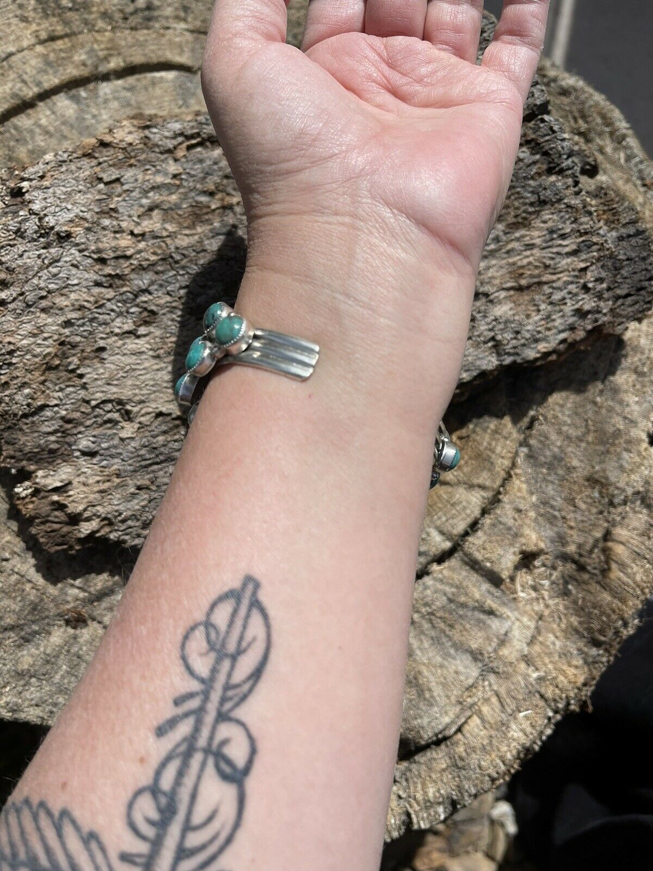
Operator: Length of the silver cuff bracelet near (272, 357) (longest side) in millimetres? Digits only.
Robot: 66
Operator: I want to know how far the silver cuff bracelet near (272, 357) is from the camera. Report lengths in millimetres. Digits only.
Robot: 193
